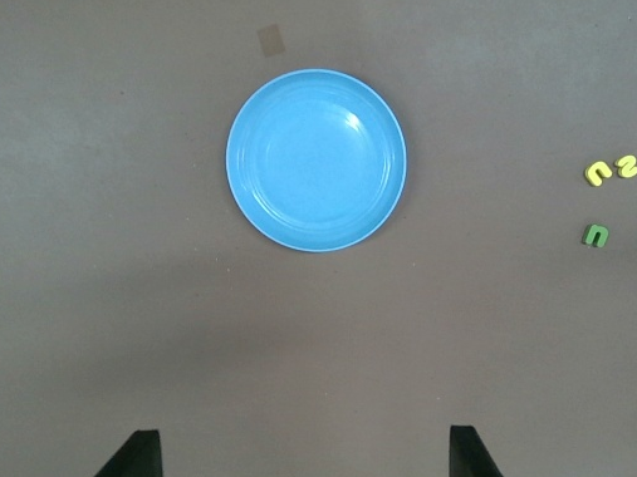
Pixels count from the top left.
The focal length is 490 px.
Query: what depth is the blue plate at (x=317, y=160) at
A rough figure will do. Tell me briefly.
Result: Looks like 55 centimeters.
Query: what depth is the spot at pixel (x=5, y=284) at
A rough figure will do. Tell me briefly.
Result: Looks like 61 centimeters.
Query: what depth is the spot at pixel (x=265, y=461) at
A rough figure will do. Tell me briefly.
Result: Looks like 64 centimeters.
Query: what depth is the spot at pixel (x=338, y=294) at
A rough figure will do. Tell me briefly.
Result: Looks like 59 centimeters.
Query: what depth is the spot at pixel (x=101, y=63) at
A rough figure will do. Tell me briefly.
Result: Looks like 55 centimeters.
Query: what depth is the spot at pixel (x=499, y=239) at
A rough figure will do. Tell me briefly.
Result: Looks like 57 centimeters.
Query: Range to the spot at pixel (x=145, y=389)? A rough figure will do. Tell me briefly.
Result: Around 63 centimeters.
